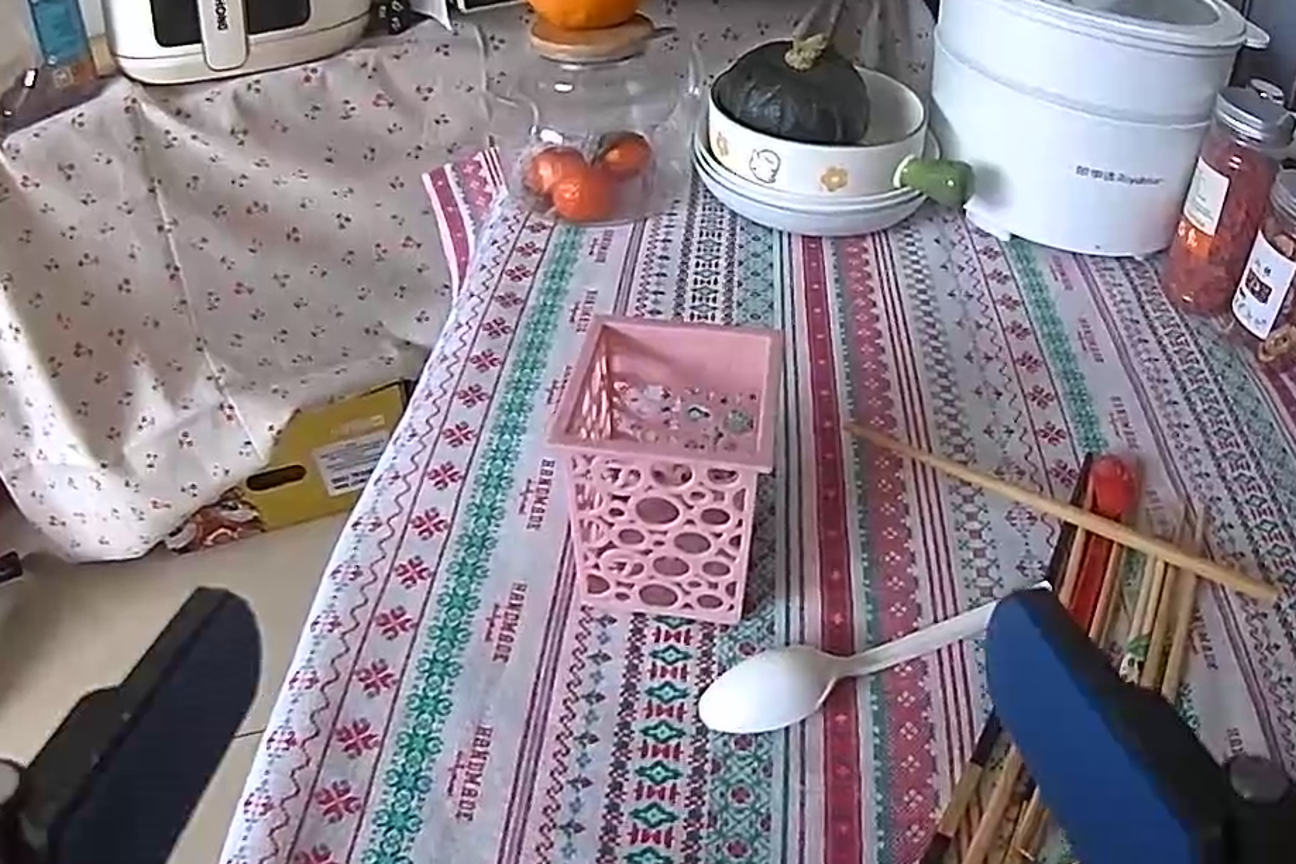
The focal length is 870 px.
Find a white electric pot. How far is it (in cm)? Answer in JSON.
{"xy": [1076, 78], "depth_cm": 45.5}
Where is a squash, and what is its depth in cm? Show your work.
Pixel: (801, 90)
Edges: (712, 90), (866, 90)
Size in the image = 866 - 712 = 154 px
Actual size ≈ 10.2 cm
Distance from the camera = focal length · actual size / size in the image = 870 · 10.2 / 154 = 57.6 cm
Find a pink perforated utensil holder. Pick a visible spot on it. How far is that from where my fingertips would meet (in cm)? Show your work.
Where the fingertips would meet: at (617, 578), depth ≈ 13.1 cm
Pink perforated utensil holder: at (638, 517), depth ≈ 31.2 cm
Forward = object depth - fingertip depth = 31.2 - 13.1 = 18.1 cm
Right of the fingertips ≈ 0.7 cm
Down from the fingertips ≈ 2.6 cm
Distance = √(forward² + right² + down²) = √(18.1² + 0.7² + 2.6²) = 18.3 cm
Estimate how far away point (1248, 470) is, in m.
0.38
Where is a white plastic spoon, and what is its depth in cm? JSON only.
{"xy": [779, 688], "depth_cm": 30.2}
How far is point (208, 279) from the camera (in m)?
0.68
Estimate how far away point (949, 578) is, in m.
0.35
